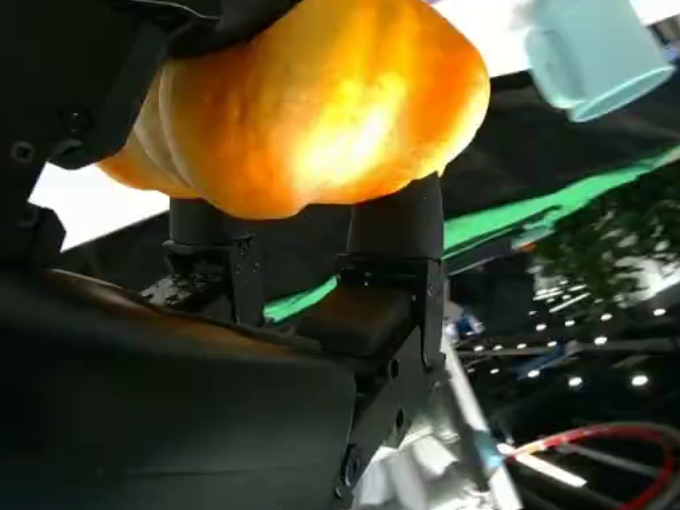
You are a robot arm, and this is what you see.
> distance camera the spot at pixel 556,409
about 15.1 feet
> For the log: distance between the spot at pixel 665,474 and the spot at pixel 629,120?
about 12.5 feet
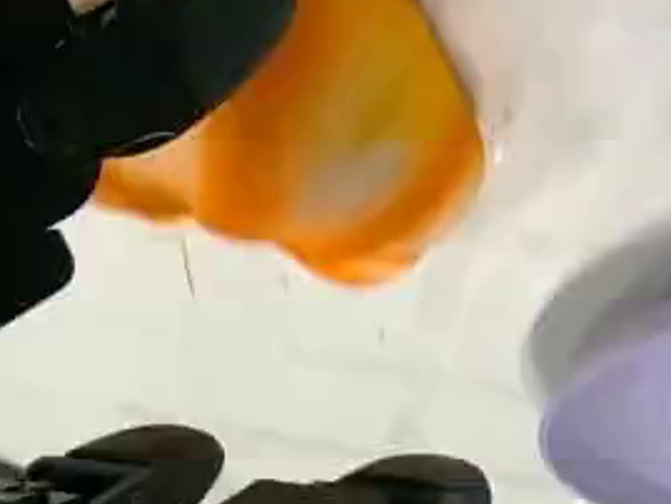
> distance camera the spot at pixel 584,66
about 0.7 feet
> For the log: distance between the bread near 333,130 and the spot at pixel 584,66?
about 0.2 feet
